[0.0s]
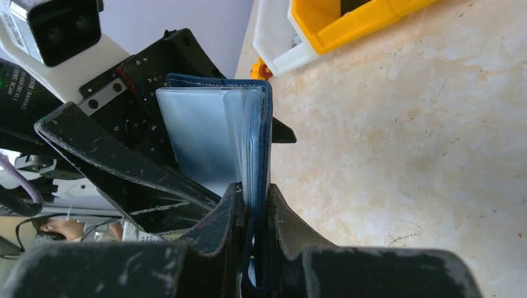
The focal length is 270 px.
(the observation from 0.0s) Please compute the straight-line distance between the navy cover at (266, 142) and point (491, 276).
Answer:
7.7 inches
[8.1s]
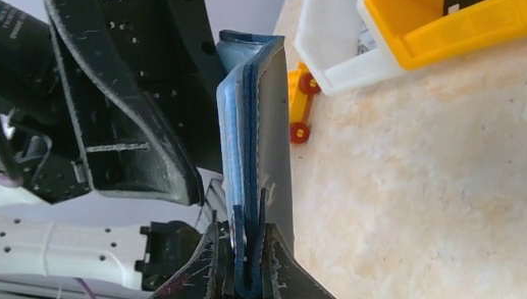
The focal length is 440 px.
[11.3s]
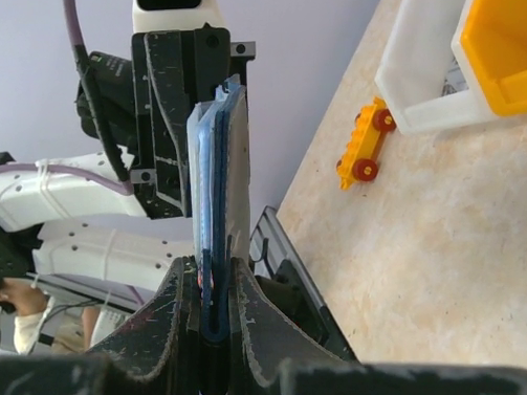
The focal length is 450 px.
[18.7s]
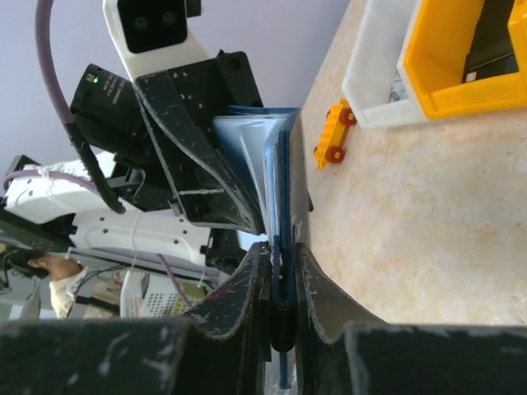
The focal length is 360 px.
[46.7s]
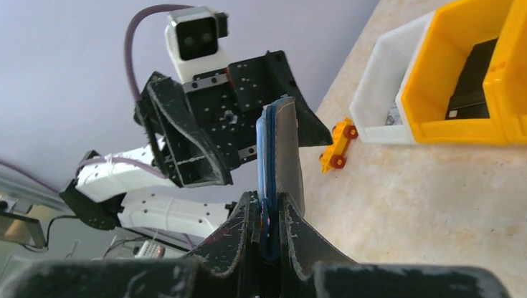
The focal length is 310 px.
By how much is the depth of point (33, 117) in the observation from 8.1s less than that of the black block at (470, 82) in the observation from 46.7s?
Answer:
4.0 inches
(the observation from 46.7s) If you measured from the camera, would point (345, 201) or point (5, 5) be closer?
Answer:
point (345, 201)
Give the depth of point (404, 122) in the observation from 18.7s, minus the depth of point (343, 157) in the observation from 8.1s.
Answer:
-2.7 inches
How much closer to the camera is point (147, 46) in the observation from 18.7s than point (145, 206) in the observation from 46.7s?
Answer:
13.5 inches
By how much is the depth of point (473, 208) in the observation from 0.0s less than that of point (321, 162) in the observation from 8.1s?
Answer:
12.0 inches
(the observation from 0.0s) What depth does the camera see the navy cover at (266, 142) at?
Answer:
4.5 inches
